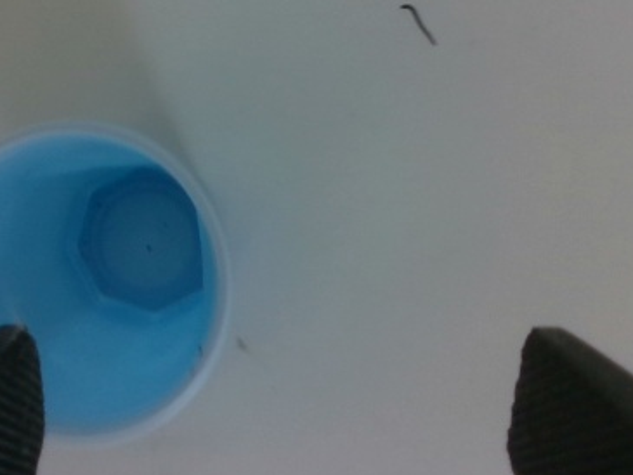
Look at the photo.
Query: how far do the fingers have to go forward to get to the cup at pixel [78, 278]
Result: ~11.9 centimeters
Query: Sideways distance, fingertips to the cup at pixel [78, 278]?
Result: 5.5 centimeters to the left
